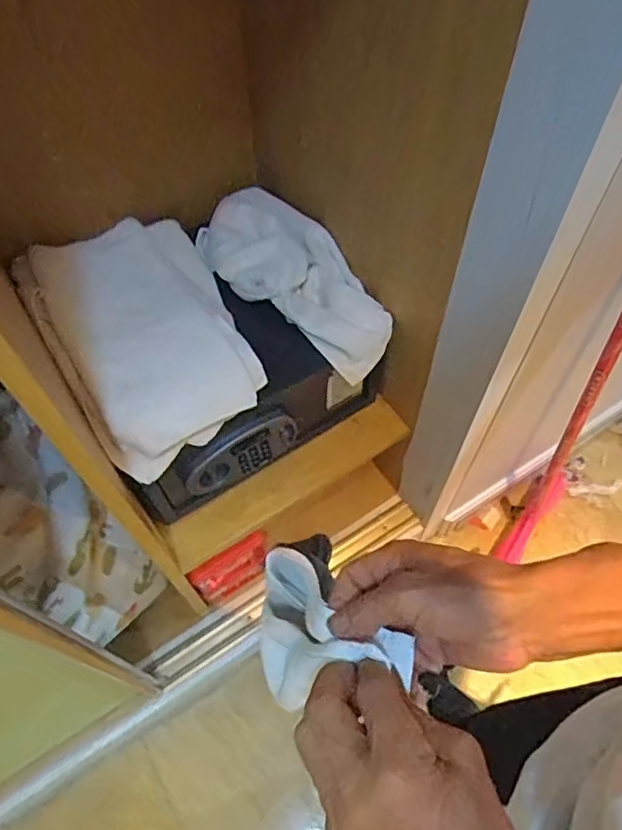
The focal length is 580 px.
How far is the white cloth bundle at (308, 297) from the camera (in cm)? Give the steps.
Opposite edges: (216, 209), (387, 346)
Actual size: about 33.9 cm
Apparent size = sqrt((387 - 216)^2 + (346 - 209)^2) = 219 px
Depth = focal length * actual size / apparent size = 580 * 33.9 / 219 = 89.8 cm
